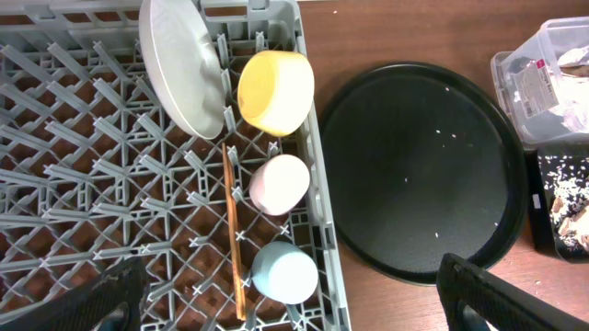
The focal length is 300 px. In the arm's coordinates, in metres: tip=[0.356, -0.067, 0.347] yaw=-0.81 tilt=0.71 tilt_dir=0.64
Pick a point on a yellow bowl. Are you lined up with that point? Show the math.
Yellow bowl: pixel (275, 92)
Where the gripper would land if lowered vertically: (269, 250)
Error right in the image ≈ -0.001 m
Error up in the image ≈ 0.186 m
Image right, in the arm's axes = (cos(yaw), sin(yaw)) = (cos(-0.81), sin(-0.81)) = (0.689, -0.724)
Image up, in the arm's axes = (-sin(yaw), cos(yaw)) = (0.724, 0.689)
Move = error right × image right + error up × image up = -0.001 × (0.689, -0.724) + 0.186 × (0.724, 0.689) = (0.134, 0.129) m
Target = tip + move = (0.356, -0.067) + (0.134, 0.129) = (0.490, 0.062) m
Length of the move = √(0.134² + 0.129²) = 0.186 m
Lined up (within 0.02 m)? 0.186 ≥ 0.02, so no
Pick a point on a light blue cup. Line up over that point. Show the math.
Light blue cup: pixel (286, 272)
Where the gripper would land if lowered vertically: (269, 250)
Error right in the image ≈ 0.018 m
Error up in the image ≈ -0.023 m
Image right, in the arm's axes = (cos(yaw), sin(yaw)) = (cos(-0.81), sin(-0.81)) = (0.689, -0.724)
Image up, in the arm's axes = (-sin(yaw), cos(yaw)) = (0.724, 0.689)
Move = error right × image right + error up × image up = 0.018 × (0.689, -0.724) + (-0.023) × (0.724, 0.689) = (-0.004, -0.029) m
Target = tip + move = (0.356, -0.067) + (-0.004, -0.029) = (0.352, -0.096) m
Length of the move = √((-0.004)² + (-0.029)²) = 0.029 m
Lined up before the move (within 0.02 m)? 0.029 ≥ 0.02, so no
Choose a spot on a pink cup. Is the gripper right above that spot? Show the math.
Pink cup: pixel (280, 184)
Where the gripper would land if lowered vertically: (269, 250)
Error right in the image ≈ 0.009 m
Error up in the image ≈ 0.077 m
Image right, in the arm's axes = (cos(yaw), sin(yaw)) = (cos(-0.81), sin(-0.81)) = (0.689, -0.724)
Image up, in the arm's axes = (-sin(yaw), cos(yaw)) = (0.724, 0.689)
Move = error right × image right + error up × image up = 0.009 × (0.689, -0.724) + 0.077 × (0.724, 0.689) = (0.062, 0.047) m
Target = tip + move = (0.356, -0.067) + (0.062, 0.047) = (0.418, -0.020) m
Length of the move = √(0.062² + 0.047²) = 0.078 m
Lined up (within 0.02 m)? 0.078 ≥ 0.02, so no
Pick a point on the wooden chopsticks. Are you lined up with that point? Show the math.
Wooden chopsticks: pixel (233, 229)
Where the gripper would land if lowered vertically: (269, 250)
Error right in the image ≈ -0.049 m
Error up in the image ≈ 0.026 m
Image right, in the arm's axes = (cos(yaw), sin(yaw)) = (cos(-0.81), sin(-0.81)) = (0.689, -0.724)
Image up, in the arm's axes = (-sin(yaw), cos(yaw)) = (0.724, 0.689)
Move = error right × image right + error up × image up = -0.049 × (0.689, -0.724) + 0.026 × (0.724, 0.689) = (-0.015, 0.053) m
Target = tip + move = (0.356, -0.067) + (-0.015, 0.053) = (0.341, -0.014) m
Length of the move = √((-0.015)² + 0.053²) = 0.055 m
Lined up (within 0.02 m)? 0.055 ≥ 0.02, so no
